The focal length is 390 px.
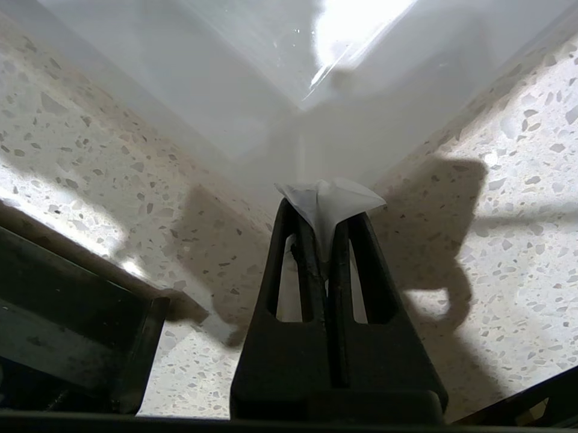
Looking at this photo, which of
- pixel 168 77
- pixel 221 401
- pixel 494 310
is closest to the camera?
pixel 168 77

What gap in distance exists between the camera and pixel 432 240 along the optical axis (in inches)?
5.32

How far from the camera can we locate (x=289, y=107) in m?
0.12

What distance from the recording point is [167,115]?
4.52 inches

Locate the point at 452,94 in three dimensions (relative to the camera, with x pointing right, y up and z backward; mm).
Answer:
(49, 36, -116)

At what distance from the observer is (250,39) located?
105mm

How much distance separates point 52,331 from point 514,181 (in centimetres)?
14.7

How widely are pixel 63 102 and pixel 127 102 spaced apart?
0.061ft

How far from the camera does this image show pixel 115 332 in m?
0.12

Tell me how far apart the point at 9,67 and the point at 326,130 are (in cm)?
9.1

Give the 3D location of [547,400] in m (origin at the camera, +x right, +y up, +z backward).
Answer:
(0.167, -0.119, -0.249)

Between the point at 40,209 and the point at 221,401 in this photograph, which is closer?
the point at 40,209

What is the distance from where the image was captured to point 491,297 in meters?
0.15

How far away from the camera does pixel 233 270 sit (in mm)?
145

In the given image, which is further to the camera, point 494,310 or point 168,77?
point 494,310

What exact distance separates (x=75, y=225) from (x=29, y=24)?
63mm

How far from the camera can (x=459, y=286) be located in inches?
5.76

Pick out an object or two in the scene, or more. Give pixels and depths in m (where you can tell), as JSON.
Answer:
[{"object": "speckled counter", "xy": [551, 180], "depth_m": 0.122}, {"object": "slim whitish packet", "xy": [332, 195]}]
